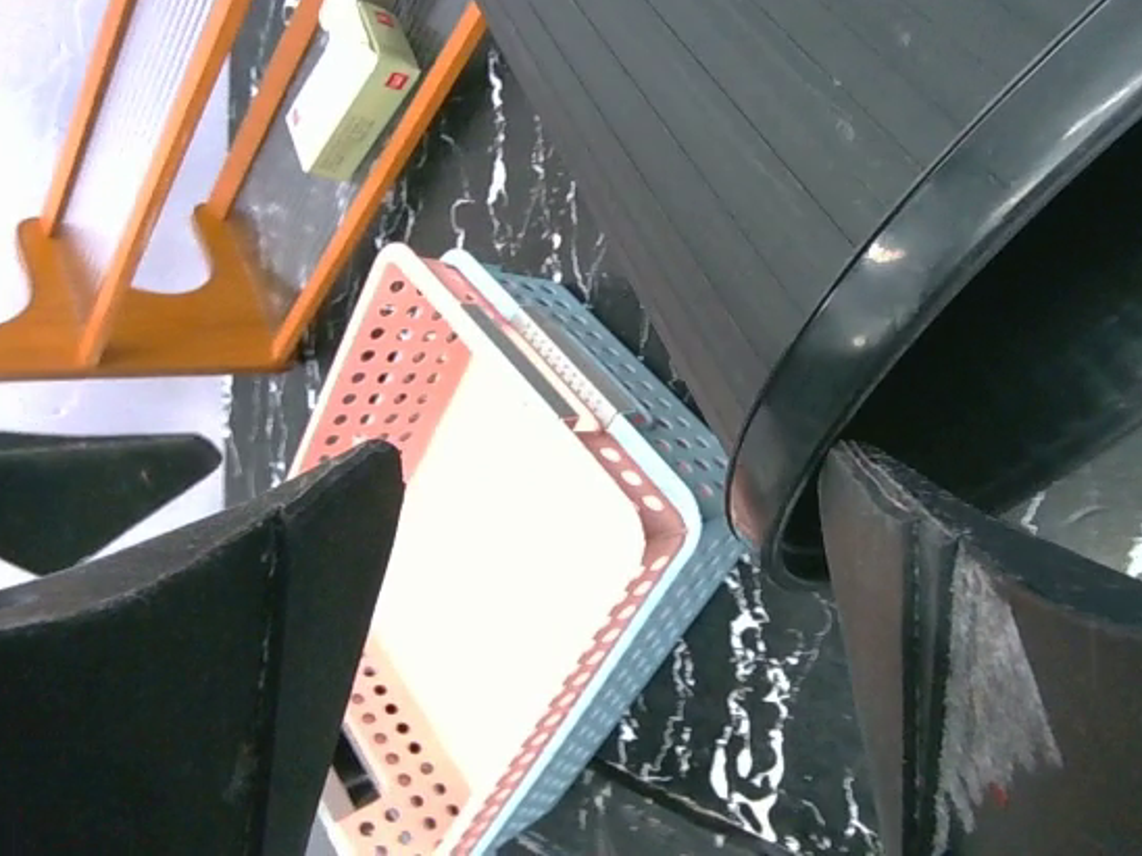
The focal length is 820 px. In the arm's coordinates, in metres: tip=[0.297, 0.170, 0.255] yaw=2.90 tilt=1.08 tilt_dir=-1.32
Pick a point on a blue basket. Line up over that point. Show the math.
Blue basket: pixel (653, 565)
Going straight down, the gripper lands at: (953, 419)
Error right in the picture ≈ -0.102 m
Error up in the picture ≈ -0.059 m
Picture right, in the arm's axes = (cos(yaw), sin(yaw)) = (cos(2.90), sin(2.90)) = (-0.971, 0.239)
Picture up, in the arm's axes = (-sin(yaw), cos(yaw)) = (-0.239, -0.971)
Move = error right × picture right + error up × picture up = -0.102 × (-0.971, 0.239) + (-0.059) × (-0.239, -0.971) = (0.113, 0.033) m
New position = tip + move = (0.297, 0.170) + (0.113, 0.033) = (0.410, 0.203) m
Distance to move = √(0.113² + 0.033²) = 0.118 m
Already lined up (within 0.02 m)? 0.118 ≥ 0.02, so no
